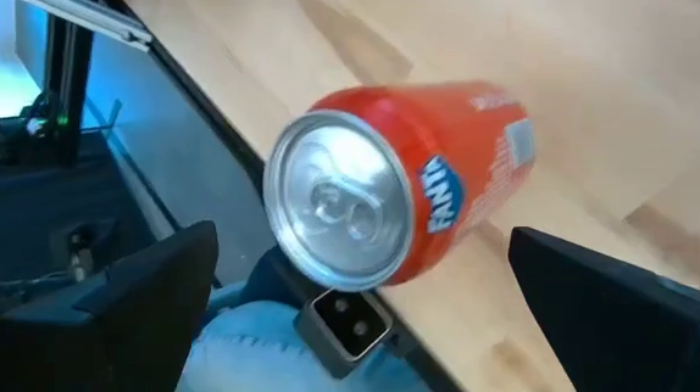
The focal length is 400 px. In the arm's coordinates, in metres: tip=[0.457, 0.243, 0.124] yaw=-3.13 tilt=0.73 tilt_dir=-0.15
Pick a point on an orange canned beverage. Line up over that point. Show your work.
Orange canned beverage: at (401, 179)
Going straight down, the gripper lands at: (381, 235)
Offset right in the picture: about 0.006 m
Offset up in the picture: about 0.018 m
Picture right, in the arm's axes = (cos(yaw), sin(yaw)) = (cos(-3.13), sin(-3.13)) = (-1.000, -0.012)
Picture up, in the arm's axes = (-sin(yaw), cos(yaw)) = (0.012, -1.000)
Move = offset right * picture right + offset up * picture up = 0.006 * (-1.000, -0.012) + 0.018 * (0.012, -1.000) = (-0.006, -0.018) m
New position = tip + move = (0.457, 0.243) + (-0.006, -0.018) = (0.451, 0.225) m
Length of the move = sqrt((-0.006)^2 + (-0.018)^2) = 0.019 m
Lined up to begin with (within 0.02 m)? 0.019 < 0.02, so yes
